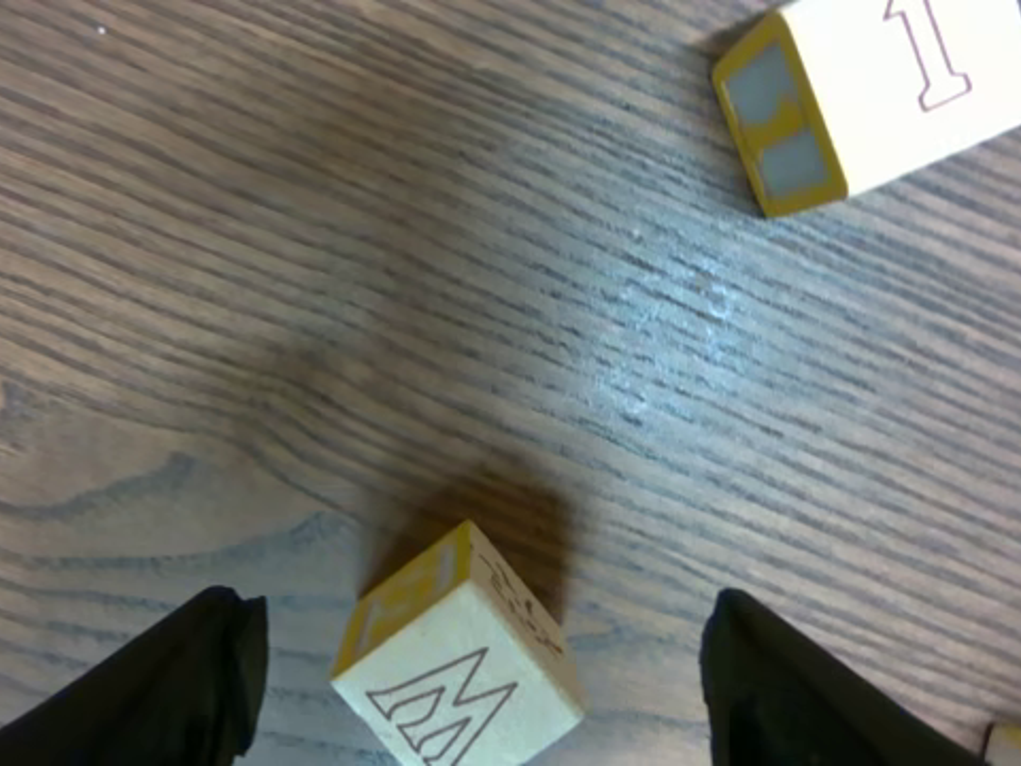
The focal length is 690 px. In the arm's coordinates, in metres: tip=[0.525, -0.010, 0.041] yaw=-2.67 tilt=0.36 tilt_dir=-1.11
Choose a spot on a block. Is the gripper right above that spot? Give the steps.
Block: pixel (454, 667)
Where the gripper would land: (453, 594)
Offset right in the picture: about 0.001 m
Offset up in the picture: about -0.012 m
Picture right, in the arm's axes = (cos(yaw), sin(yaw)) = (cos(-2.67), sin(-2.67)) = (-0.891, -0.454)
Picture up, in the arm's axes = (-sin(yaw), cos(yaw)) = (0.454, -0.891)
Move = offset right * picture right + offset up * picture up = 0.001 * (-0.891, -0.454) + (-0.012) * (0.454, -0.891) = (-0.006, 0.010) m
New position = tip + move = (0.525, -0.010) + (-0.006, 0.010) = (0.519, 0.000) m
Distance to move = sqrt((-0.006)^2 + 0.010^2) = 0.012 m
Lined up (within 0.02 m)? 0.012 < 0.02, so yes
